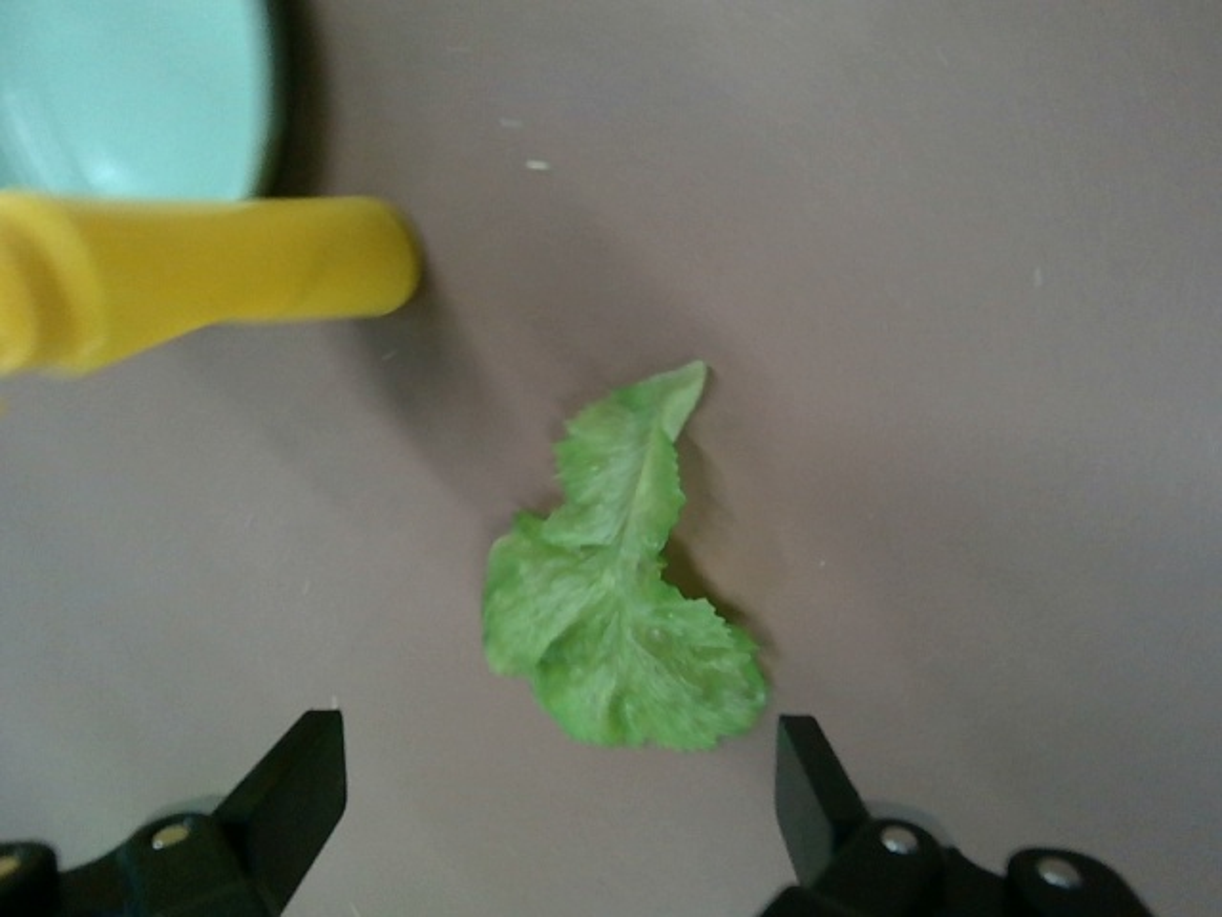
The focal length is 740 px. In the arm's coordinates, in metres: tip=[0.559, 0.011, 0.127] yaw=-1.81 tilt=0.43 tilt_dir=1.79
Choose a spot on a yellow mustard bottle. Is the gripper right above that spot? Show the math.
Yellow mustard bottle: pixel (201, 276)
Spot straight below the gripper: (712, 526)
Error right in the picture ≈ -0.128 m
Error up in the picture ≈ 0.095 m
Picture right, in the arm's axes = (cos(yaw), sin(yaw)) = (cos(-1.81), sin(-1.81)) = (-0.237, -0.972)
Picture up, in the arm's axes = (-sin(yaw), cos(yaw)) = (0.972, -0.237)
Move = error right × picture right + error up × picture up = -0.128 × (-0.237, -0.972) + 0.095 × (0.972, -0.237) = (0.123, 0.102) m
Target = tip + move = (0.559, 0.011) + (0.123, 0.102) = (0.682, 0.113) m
Distance to move = √(0.123² + 0.102²) = 0.160 m
Lined up (within 0.02 m)? 0.160 ≥ 0.02, so no
